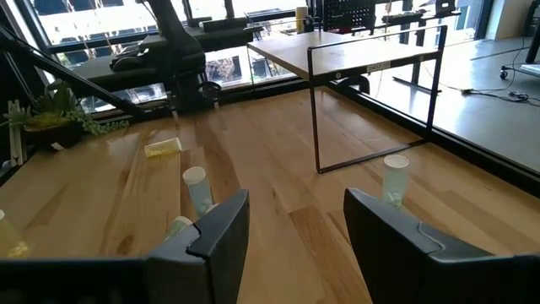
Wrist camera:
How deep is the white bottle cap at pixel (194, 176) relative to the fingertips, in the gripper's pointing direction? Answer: approx. 20.4cm
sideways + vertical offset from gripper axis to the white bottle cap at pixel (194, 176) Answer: 11.0cm to the left, 8.8cm down
